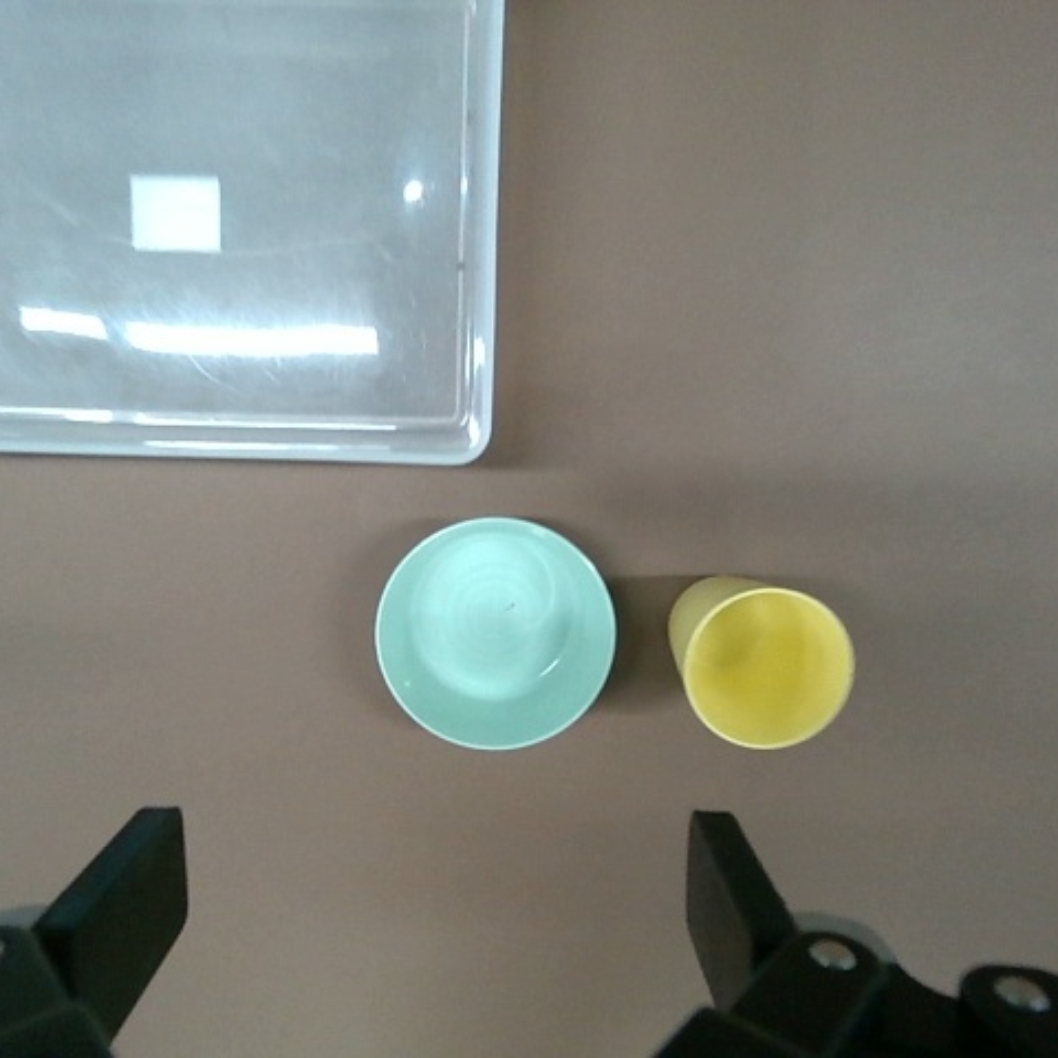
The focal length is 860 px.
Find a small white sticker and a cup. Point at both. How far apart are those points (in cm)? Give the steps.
Small white sticker: at (177, 219), depth ≈ 43.1 cm
Cup: at (763, 655), depth ≈ 44.1 cm
Difference in the image plane ≈ 37.4 cm
Depth difference = 44.1 - 43.1 = 1.0 cm
Total distance = √(difference in the image plane² + depth difference²) = √(37.4² + 1.0²) = 37.4 cm
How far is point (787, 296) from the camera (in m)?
0.441
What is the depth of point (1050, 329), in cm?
44.4
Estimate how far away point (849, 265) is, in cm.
43.9
